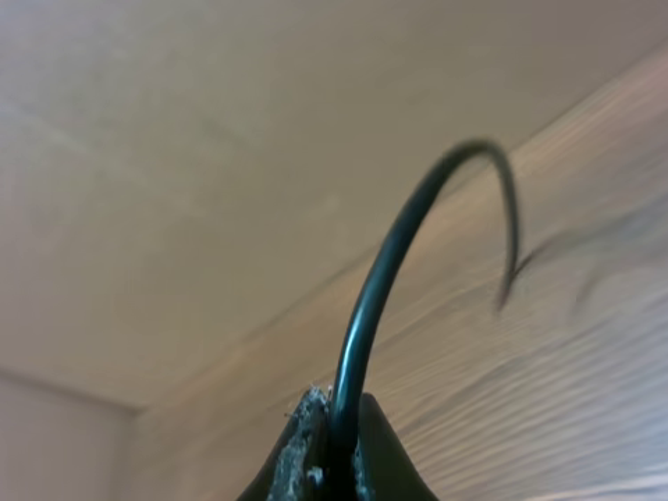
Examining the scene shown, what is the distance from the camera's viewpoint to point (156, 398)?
3.557 ft

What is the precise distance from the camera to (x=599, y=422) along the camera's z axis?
358 mm

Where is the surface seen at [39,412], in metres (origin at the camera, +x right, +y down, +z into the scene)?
(-0.667, 0.368, 1.042)

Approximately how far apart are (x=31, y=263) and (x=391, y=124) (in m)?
0.60

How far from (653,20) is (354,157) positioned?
1.135 feet

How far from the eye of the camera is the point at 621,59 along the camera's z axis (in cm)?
47.2

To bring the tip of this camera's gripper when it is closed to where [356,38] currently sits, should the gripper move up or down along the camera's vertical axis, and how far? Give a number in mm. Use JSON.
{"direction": "up", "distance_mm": 252}

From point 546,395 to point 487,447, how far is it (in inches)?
2.94

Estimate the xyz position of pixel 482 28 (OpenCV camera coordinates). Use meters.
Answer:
(0.151, -0.226, 0.451)

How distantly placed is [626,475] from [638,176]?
0.27 metres

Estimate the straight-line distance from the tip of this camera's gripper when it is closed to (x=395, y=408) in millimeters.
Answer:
462

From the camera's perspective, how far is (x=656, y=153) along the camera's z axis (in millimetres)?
417

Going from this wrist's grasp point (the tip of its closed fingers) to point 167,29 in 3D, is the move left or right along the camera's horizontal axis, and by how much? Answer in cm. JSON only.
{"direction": "left", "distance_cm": 16.9}

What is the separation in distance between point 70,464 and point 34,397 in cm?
17.2

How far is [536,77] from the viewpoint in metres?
0.49

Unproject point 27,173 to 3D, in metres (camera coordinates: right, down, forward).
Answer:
(-0.392, -0.099, 0.587)

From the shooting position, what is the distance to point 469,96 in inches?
19.97

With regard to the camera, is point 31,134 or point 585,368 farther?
point 31,134

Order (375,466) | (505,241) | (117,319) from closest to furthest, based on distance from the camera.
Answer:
(375,466) < (505,241) < (117,319)

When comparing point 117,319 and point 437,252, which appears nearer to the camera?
point 437,252

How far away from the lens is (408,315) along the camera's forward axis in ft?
1.89

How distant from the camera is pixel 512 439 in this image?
40.6cm

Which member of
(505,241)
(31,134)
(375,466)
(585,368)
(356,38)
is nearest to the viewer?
(375,466)

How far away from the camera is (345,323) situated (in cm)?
66.8

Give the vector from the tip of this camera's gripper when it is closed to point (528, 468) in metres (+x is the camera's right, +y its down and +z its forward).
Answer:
(0.165, 0.155, 0.289)

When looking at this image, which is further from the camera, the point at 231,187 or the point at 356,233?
the point at 356,233

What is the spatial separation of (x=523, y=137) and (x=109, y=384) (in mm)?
991
